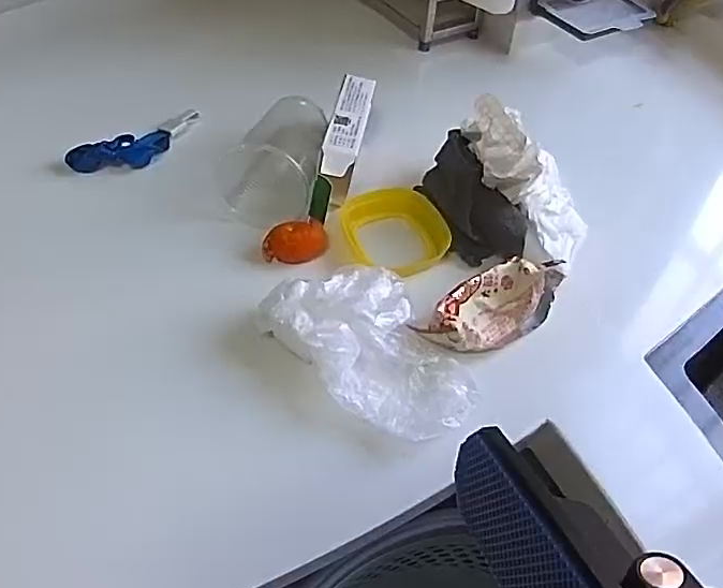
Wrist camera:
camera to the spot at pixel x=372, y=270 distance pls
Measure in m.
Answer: About 0.395m
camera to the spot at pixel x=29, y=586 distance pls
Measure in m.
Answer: About 0.287m
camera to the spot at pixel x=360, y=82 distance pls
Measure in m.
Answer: About 0.503m
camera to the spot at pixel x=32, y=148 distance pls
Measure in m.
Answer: About 0.486m
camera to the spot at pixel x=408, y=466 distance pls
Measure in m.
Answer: About 0.365m
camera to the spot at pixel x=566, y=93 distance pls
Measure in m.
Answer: About 0.622m
